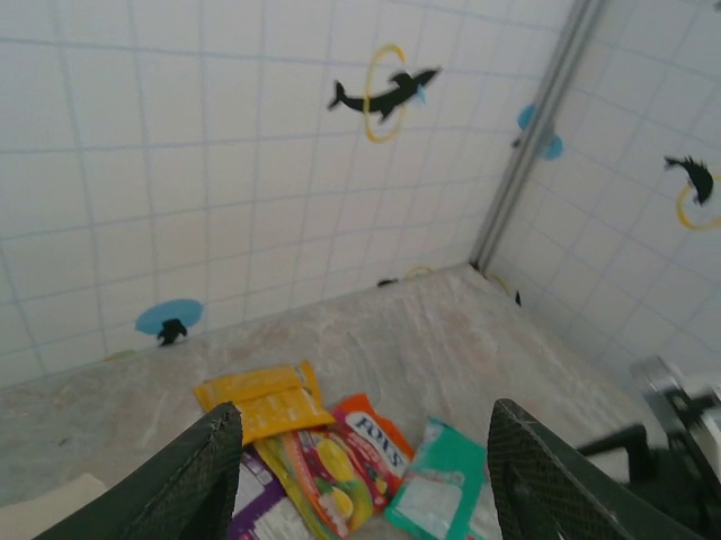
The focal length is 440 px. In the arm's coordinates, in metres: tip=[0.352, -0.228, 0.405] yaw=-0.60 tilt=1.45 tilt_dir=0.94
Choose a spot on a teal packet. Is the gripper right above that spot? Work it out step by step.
Teal packet: at (436, 497)
Where the gripper would land: below the picture
Offset right in the picture ≈ 0.155 m
Offset up in the picture ≈ 0.187 m
Picture right, in the arm's axes = (cos(yaw), sin(yaw)) = (cos(-0.60), sin(-0.60)) = (0.825, -0.565)
Picture up, in the arm's axes = (-sin(yaw), cos(yaw)) = (0.565, 0.825)
Move = offset right × picture right + offset up × picture up = 0.155 × (0.825, -0.565) + 0.187 × (0.565, 0.825) = (0.234, 0.067) m
New position = tip + move = (0.352, -0.228) + (0.234, 0.067) = (0.586, -0.161) m
Distance to move = √(0.234² + 0.067²) = 0.243 m
Lined up (within 0.02 m)? 0.243 ≥ 0.02, so no
